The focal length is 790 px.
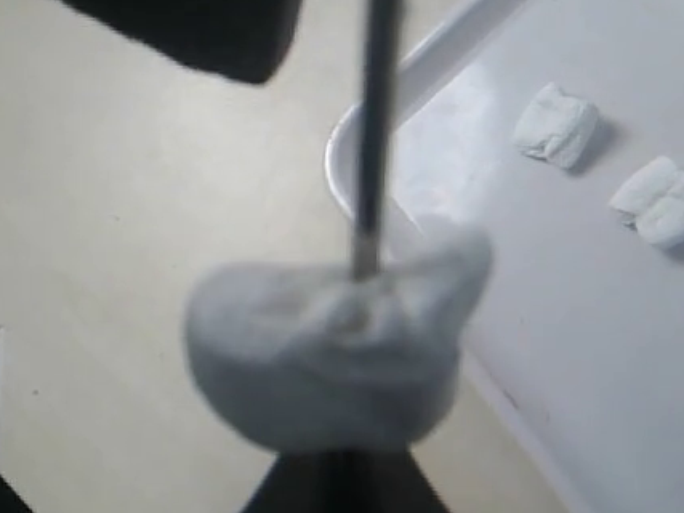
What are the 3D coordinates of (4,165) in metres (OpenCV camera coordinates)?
(-0.179, -0.048, 0.423)

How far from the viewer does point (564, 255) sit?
0.945 feet

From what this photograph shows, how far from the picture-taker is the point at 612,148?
0.947ft

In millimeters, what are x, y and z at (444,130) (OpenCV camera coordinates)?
(42, -51, 320)

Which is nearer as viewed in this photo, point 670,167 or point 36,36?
point 670,167

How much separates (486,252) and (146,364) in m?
0.16

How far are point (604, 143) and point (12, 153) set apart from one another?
0.989ft

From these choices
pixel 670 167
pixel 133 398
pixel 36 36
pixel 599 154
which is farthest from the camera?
pixel 36 36

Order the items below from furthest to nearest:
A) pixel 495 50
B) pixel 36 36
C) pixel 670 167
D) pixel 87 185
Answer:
pixel 36 36, pixel 87 185, pixel 495 50, pixel 670 167

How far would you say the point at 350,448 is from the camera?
0.10 m

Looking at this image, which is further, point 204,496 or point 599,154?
point 204,496

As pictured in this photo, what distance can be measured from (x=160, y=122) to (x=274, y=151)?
0.07 m

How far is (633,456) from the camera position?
265 mm

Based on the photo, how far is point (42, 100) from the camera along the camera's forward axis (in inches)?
16.59

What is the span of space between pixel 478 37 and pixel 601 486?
178 mm

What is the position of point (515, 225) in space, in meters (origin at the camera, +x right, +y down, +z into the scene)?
(0.065, -0.012, 0.298)

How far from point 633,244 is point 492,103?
0.08 m

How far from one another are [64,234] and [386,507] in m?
0.34

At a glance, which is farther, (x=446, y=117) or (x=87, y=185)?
(x=87, y=185)

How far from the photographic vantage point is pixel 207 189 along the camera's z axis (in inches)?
14.33

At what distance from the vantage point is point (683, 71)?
0.929 ft

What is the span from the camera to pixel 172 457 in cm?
34.3

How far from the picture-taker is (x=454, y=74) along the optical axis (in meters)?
0.32
